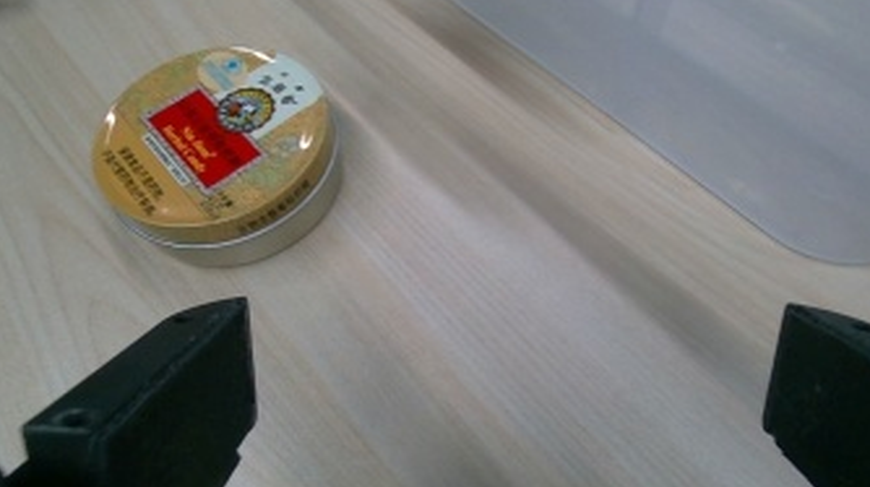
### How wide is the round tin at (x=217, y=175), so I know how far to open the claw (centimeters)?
6.7 cm.

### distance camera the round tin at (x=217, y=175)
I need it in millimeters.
160 mm.

